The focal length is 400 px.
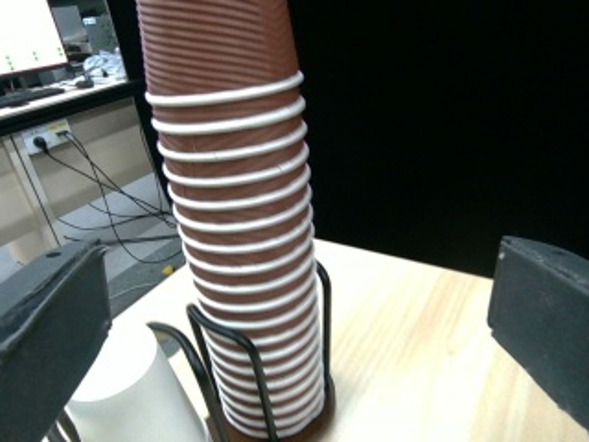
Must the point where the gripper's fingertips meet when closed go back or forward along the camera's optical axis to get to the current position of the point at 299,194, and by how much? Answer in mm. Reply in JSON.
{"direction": "forward", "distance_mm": 119}

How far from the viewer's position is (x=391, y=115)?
30.16 inches

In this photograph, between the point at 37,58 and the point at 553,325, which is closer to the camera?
the point at 553,325

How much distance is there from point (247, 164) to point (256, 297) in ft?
0.276

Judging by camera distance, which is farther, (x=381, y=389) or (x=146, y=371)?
(x=381, y=389)

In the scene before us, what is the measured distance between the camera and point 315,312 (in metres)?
0.281

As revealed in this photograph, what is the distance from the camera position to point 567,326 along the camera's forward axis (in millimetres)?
71

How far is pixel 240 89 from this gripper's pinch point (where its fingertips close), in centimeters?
10.5

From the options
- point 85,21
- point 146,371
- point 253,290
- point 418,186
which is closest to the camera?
point 146,371

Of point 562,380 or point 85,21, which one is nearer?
point 562,380

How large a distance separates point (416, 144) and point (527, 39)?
230 mm

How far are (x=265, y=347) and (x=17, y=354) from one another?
0.694 feet

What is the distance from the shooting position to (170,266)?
165.2cm

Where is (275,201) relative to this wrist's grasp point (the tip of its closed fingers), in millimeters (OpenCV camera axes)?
(-12, -18, 105)

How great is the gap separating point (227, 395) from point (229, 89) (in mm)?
225

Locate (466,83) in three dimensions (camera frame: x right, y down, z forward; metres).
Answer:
(0.280, -0.224, 0.670)

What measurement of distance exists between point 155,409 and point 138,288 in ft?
4.699

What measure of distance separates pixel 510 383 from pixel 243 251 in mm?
270

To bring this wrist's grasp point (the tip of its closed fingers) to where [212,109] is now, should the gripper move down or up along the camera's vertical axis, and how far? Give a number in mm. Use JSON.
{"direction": "up", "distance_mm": 61}

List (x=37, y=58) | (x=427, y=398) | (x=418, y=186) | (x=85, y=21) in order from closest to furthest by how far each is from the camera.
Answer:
(x=427, y=398), (x=418, y=186), (x=37, y=58), (x=85, y=21)

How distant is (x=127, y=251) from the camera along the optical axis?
1.779m

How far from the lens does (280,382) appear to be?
0.277 m

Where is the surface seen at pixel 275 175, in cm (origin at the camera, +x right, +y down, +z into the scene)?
(-1.1, -2.4, 21.2)

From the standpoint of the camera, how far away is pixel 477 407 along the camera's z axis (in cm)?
32.8

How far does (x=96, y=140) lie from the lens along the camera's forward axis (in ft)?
4.943

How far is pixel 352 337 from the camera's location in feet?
1.324

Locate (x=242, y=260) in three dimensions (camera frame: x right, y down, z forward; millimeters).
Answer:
(-31, 23, 231)
